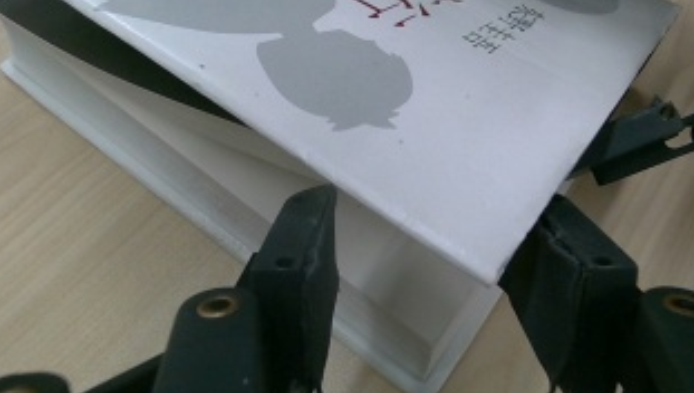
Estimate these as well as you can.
Q: For this photo, is the book at (384, 135) or the spot at (690, 94) closer to the camera? Answer in a sentence.
A: The book at (384, 135) is nearer.
Q: Tell me how far into the scene the spot at (675, 70) sits, measured from the camera. A rough figure will do. Tell me briefly.
A: Around 19 centimetres.
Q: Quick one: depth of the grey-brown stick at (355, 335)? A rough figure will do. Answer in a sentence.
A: I can't spot any grey-brown stick.
Q: Checking: how far is the spot at (525, 177) from my camera right now? A rough figure will do. Tell me briefly.
A: Roughly 8 centimetres from the viewpoint.
